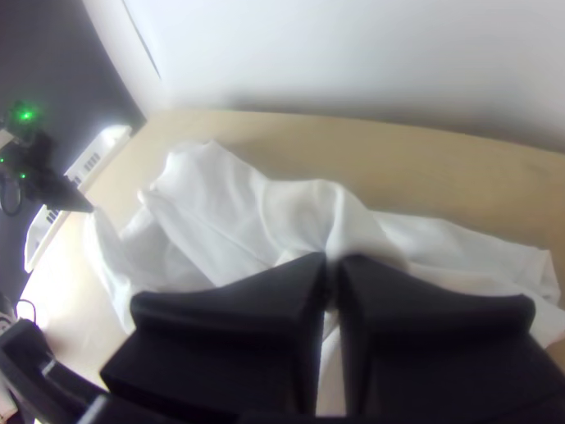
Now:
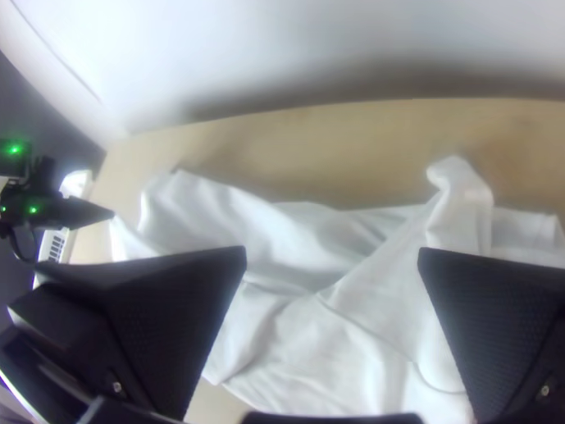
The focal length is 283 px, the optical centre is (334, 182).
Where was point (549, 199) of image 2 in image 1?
[547, 244]
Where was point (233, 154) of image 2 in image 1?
[262, 143]
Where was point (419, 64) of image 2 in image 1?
[456, 111]
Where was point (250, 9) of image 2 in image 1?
[314, 24]
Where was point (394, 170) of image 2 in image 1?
[401, 186]
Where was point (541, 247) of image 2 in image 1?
[524, 281]
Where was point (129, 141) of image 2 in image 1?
[172, 112]
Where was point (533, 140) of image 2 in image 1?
[543, 188]
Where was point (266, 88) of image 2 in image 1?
[311, 102]
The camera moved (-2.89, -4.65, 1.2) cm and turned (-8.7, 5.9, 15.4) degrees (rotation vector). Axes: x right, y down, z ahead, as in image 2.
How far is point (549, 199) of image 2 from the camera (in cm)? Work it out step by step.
In image 1: (547, 244)
Lens distortion: too large to triangulate
Depth by eye ≈ 23.2 cm
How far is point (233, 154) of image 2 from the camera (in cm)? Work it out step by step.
In image 1: (262, 143)
Lens distortion: small
Without the rotation = (262, 143) rotated by (8.7, -5.9, -15.4) degrees = (213, 123)
Shift in y = 123 - 154 = -31 px
Pixels from centre = 123 - 182 = -59 px
Depth = (focal length * move down - pixels from centre * move ahead) / shift = (283 * (-4.65) - (-59) * 1.2) / (-31) = (-1315.95 - (-70.8)) / (-31) = -1245.15 / (-31) = 40.2 cm
